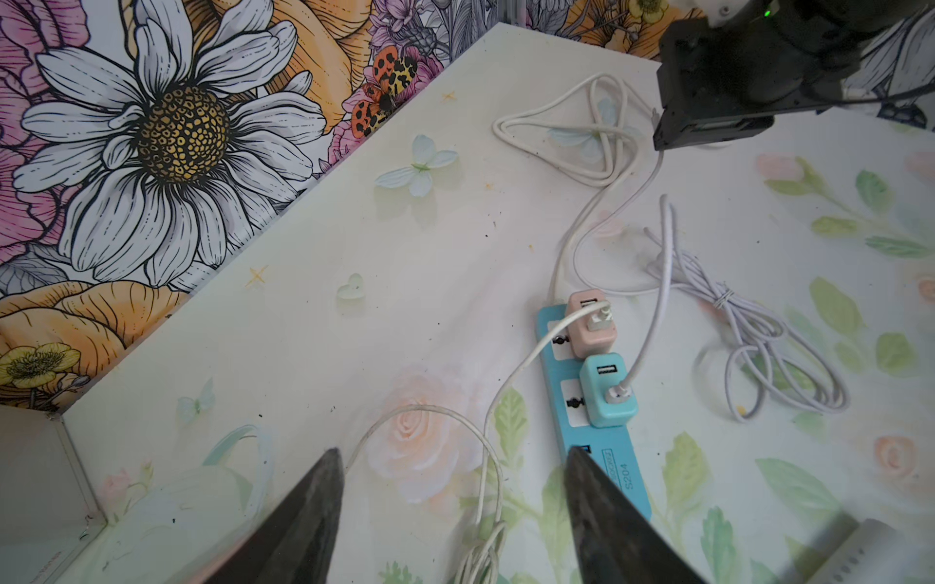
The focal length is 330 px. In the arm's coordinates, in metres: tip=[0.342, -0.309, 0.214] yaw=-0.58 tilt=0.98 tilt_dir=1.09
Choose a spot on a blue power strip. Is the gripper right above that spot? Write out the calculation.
Blue power strip: at (608, 445)
Spot straight below the gripper: (497, 472)
Error right in the picture: about 0.086 m
Error up in the picture: about 0.015 m
Picture right, in the arm's axes = (cos(yaw), sin(yaw)) = (cos(-0.58), sin(-0.58)) = (0.836, -0.548)
Picture up, in the arm's axes = (-sin(yaw), cos(yaw)) = (0.548, 0.836)
Move = error right * picture right + error up * picture up = 0.086 * (0.836, -0.548) + 0.015 * (0.548, 0.836) = (0.080, -0.035) m
New position = tip + move = (0.342, -0.309) + (0.080, -0.035) = (0.422, -0.344) m
Distance to move = sqrt(0.080^2 + (-0.035)^2) = 0.087 m
Lined up (within 0.02 m)? 0.087 >= 0.02, so no
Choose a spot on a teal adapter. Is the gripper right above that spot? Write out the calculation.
Teal adapter: at (602, 374)
Spot straight below the gripper: (497, 472)
Error right in the picture: about 0.079 m
Error up in the picture: about 0.054 m
Picture right, in the arm's axes = (cos(yaw), sin(yaw)) = (cos(-0.58), sin(-0.58)) = (0.836, -0.548)
Picture up, in the arm's axes = (-sin(yaw), cos(yaw)) = (0.548, 0.836)
Move = error right * picture right + error up * picture up = 0.079 * (0.836, -0.548) + 0.054 * (0.548, 0.836) = (0.096, 0.002) m
New position = tip + move = (0.342, -0.309) + (0.096, 0.002) = (0.438, -0.307) m
Distance to move = sqrt(0.096^2 + 0.002^2) = 0.096 m
Lined up (within 0.02 m)? 0.096 >= 0.02, so no
